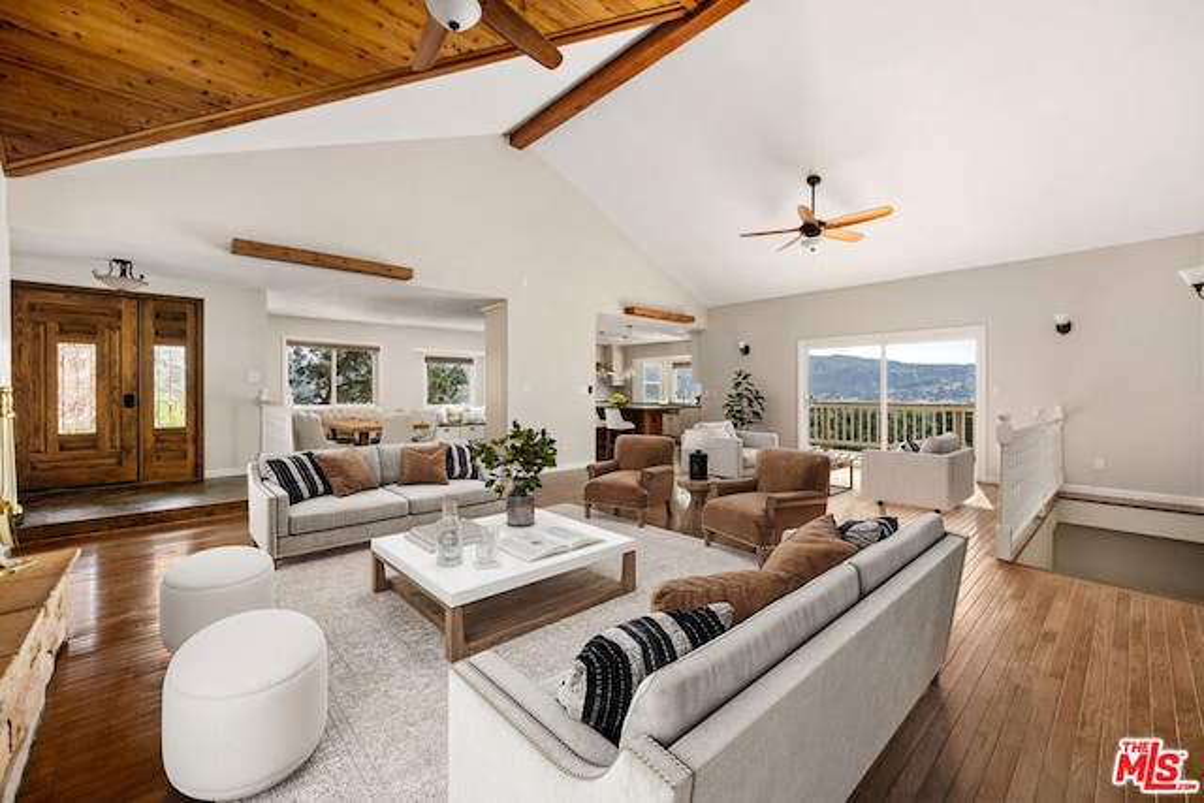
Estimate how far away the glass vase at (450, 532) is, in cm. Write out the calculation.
Edge pixels: (449, 498), (448, 567)
Real span ≈ 35.6 cm
Span in the image = √((449 − 448)² + (567 − 498)²) = 69 px
Focal length ≈ 510 px
Distance from the camera = focal length × real span ÷ span in the image = 510 × 35.6 ÷ 69 = 263.1 cm
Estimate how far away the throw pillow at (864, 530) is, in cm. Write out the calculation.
Edge pixels: (840, 536), (899, 527)
Real span ≈ 23.7 cm
Span in the image = √((899 − 840)² + (536 − 527)²) = 60 px
Distance from the camera = focal length × real span ÷ span in the image = 510 × 23.7 ÷ 60 = 201.4 cm
